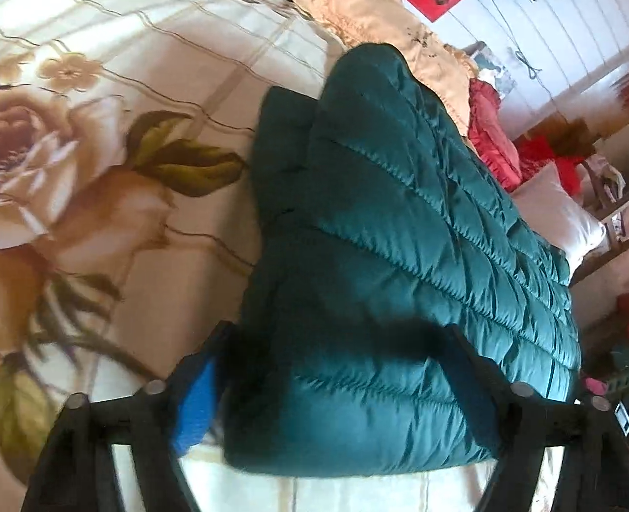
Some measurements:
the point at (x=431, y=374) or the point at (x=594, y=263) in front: The point at (x=431, y=374).
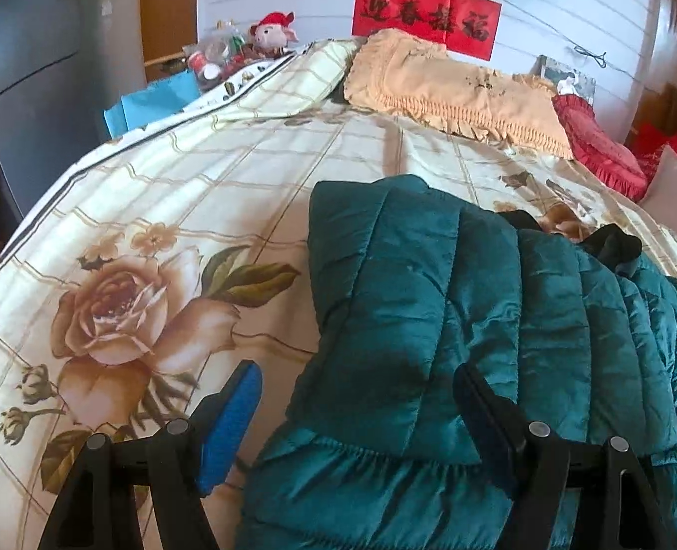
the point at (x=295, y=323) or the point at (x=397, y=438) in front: The point at (x=397, y=438).
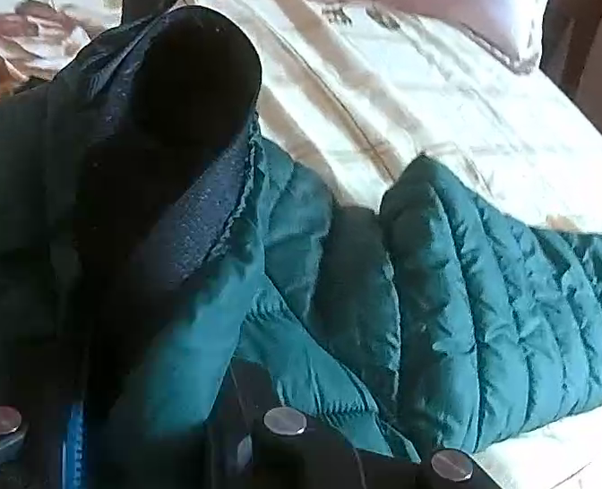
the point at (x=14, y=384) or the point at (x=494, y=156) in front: The point at (x=14, y=384).
